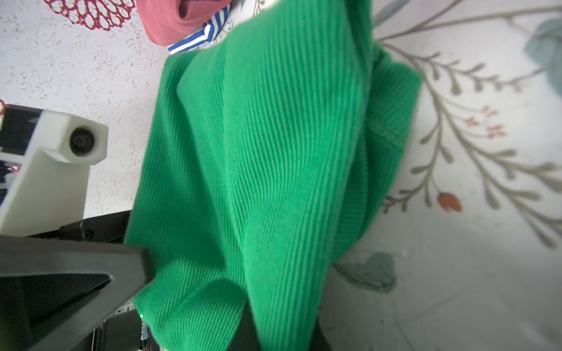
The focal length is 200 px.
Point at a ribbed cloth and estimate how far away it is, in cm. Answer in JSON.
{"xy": [258, 152], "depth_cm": 7.2}
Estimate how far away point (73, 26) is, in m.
0.399
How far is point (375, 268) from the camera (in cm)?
7.6
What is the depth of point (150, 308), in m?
0.100
